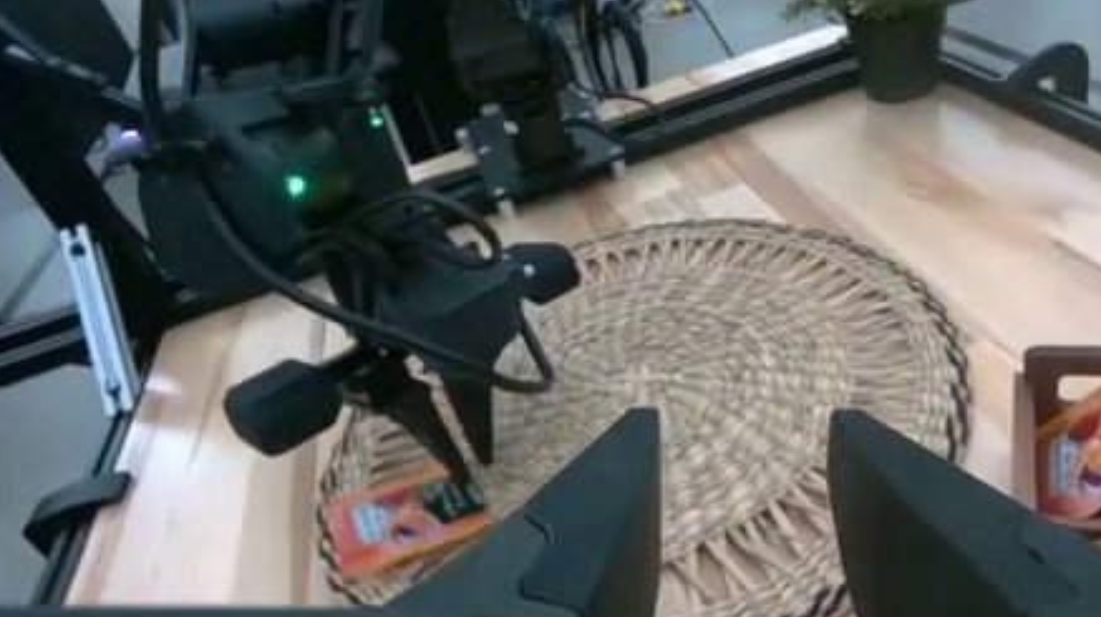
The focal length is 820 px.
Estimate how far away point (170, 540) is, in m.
0.47
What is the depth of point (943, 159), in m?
0.64
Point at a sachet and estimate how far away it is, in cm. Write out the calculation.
Location: (419, 517)
Opposite edges: (334, 545), (479, 495)
Size in pixels = √((479 - 334)² + (545 - 495)²) = 153 px
Real size ≈ 7.8 cm
Distance from the camera = focal length · real size / size in pixels = 820 · 7.8 / 153 = 41.8 cm
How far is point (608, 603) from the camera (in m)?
0.07
